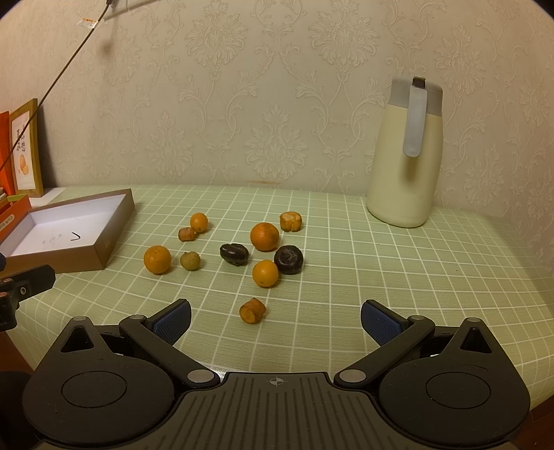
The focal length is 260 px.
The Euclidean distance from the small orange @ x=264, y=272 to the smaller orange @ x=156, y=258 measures 15cm.
